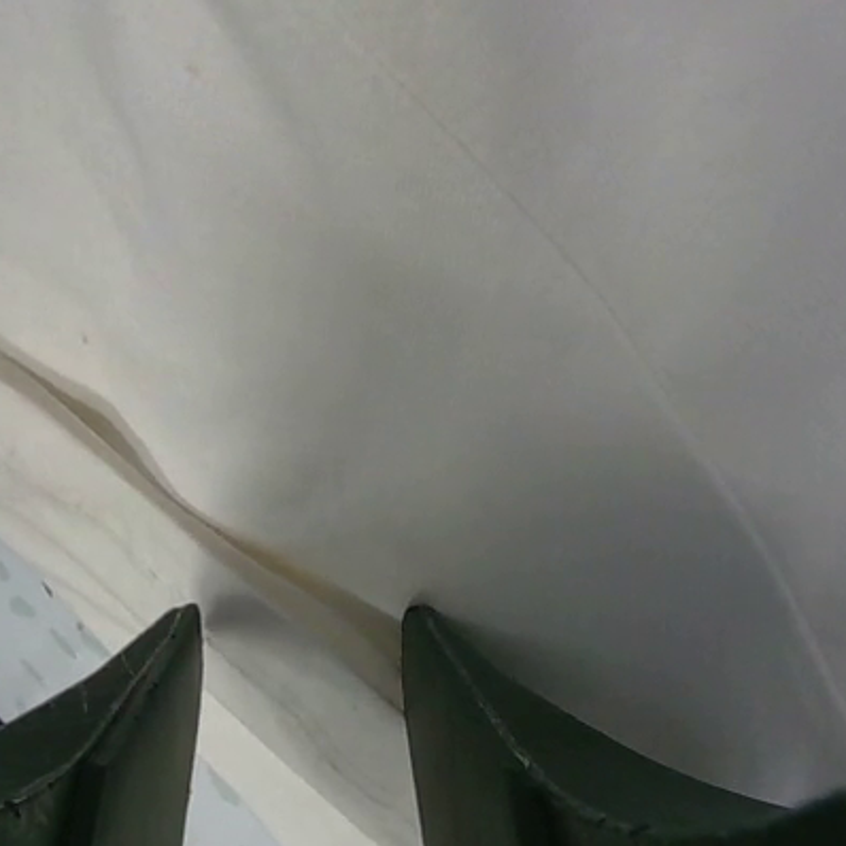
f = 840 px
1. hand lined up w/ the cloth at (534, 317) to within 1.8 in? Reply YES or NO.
NO
